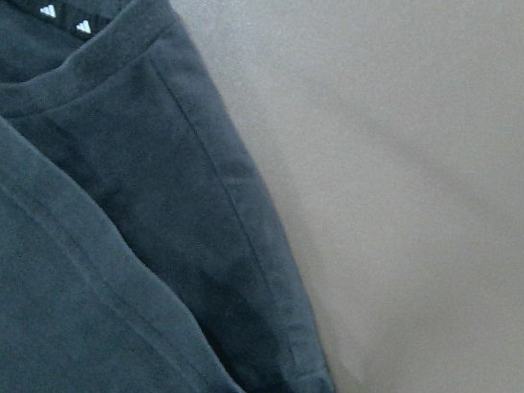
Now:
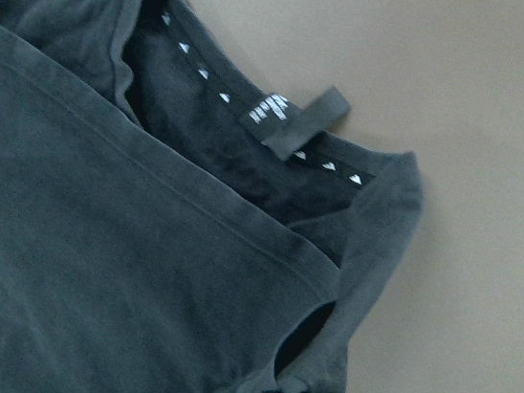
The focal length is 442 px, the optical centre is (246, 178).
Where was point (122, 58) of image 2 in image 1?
out of view
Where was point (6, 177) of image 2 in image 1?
out of view
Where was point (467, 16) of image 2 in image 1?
out of view
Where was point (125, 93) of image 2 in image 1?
out of view
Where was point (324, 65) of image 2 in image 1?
out of view
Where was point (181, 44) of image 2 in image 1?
out of view
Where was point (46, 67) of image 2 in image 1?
out of view
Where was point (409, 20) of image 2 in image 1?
out of view
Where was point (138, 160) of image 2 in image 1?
out of view
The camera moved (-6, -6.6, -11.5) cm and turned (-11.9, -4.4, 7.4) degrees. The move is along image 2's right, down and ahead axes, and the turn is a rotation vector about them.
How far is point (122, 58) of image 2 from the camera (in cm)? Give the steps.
Same point in image 1: out of view, so can't triangulate
Depth by eye ≈ 27.8 cm
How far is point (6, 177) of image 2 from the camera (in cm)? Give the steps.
Same point in image 1: out of view, so can't triangulate
Depth by eye ≈ 28.1 cm
